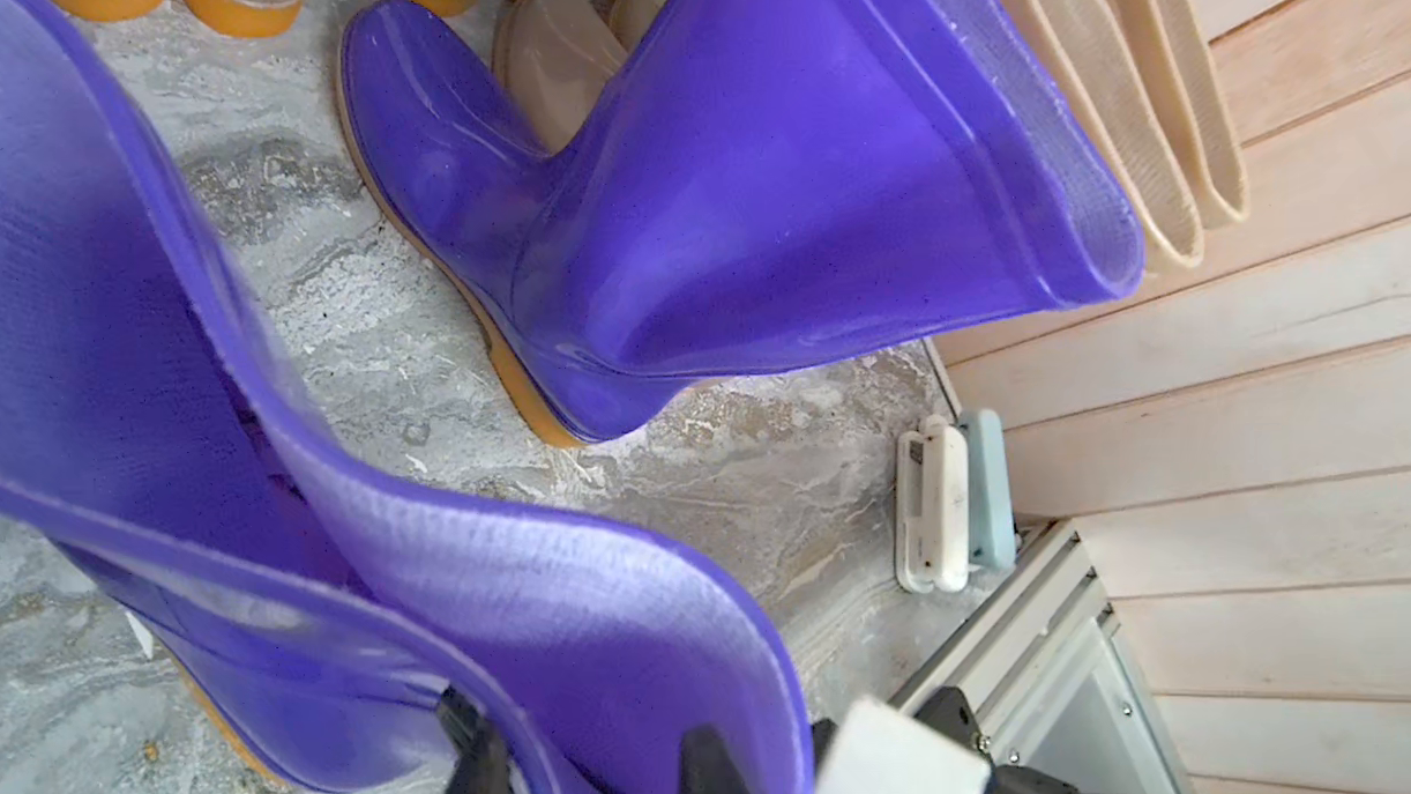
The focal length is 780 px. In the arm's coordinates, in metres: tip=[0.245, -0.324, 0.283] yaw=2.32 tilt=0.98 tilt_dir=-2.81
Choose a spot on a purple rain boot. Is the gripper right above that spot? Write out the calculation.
Purple rain boot: at (828, 182)
Spot straight below the gripper: (244, 697)
Error right in the picture ~ 0.112 m
Error up in the picture ~ 0.139 m
Picture right, in the arm's axes = (cos(yaw), sin(yaw)) = (cos(2.32), sin(2.32)) = (-0.681, 0.732)
Picture up, in the arm's axes = (-sin(yaw), cos(yaw)) = (-0.732, -0.681)
Move = error right * picture right + error up * picture up = 0.112 * (-0.681, 0.732) + 0.139 * (-0.732, -0.681) = (-0.178, -0.013) m
Goal = tip + move = (0.245, -0.324) + (-0.178, -0.013) = (0.067, -0.337) m
Length of the move = sqrt((-0.178)**2 + (-0.013)**2) = 0.178 m
Lined up (within 0.02 m)? 0.178 >= 0.02, so no
